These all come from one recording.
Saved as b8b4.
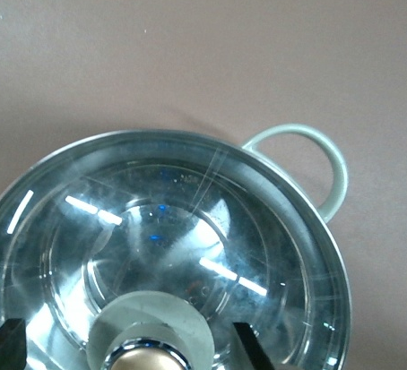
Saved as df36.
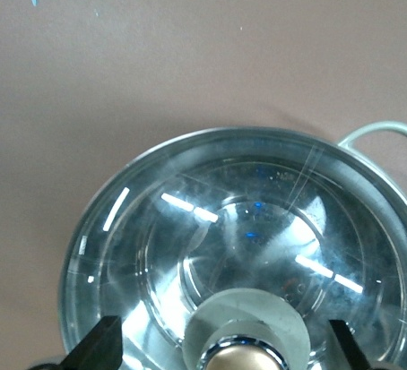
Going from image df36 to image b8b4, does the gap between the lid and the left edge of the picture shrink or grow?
Shrink.
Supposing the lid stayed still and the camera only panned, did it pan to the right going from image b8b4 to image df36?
No.
